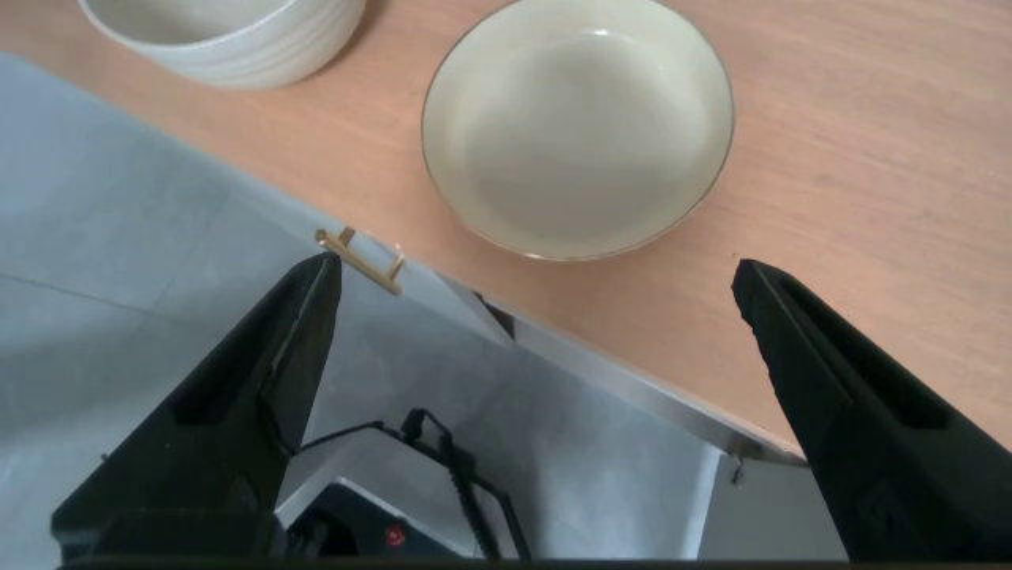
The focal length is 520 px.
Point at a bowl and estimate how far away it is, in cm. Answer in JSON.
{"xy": [577, 113], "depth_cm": 27.8}
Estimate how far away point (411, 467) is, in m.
0.794
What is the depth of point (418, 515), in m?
0.758
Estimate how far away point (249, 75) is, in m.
0.269
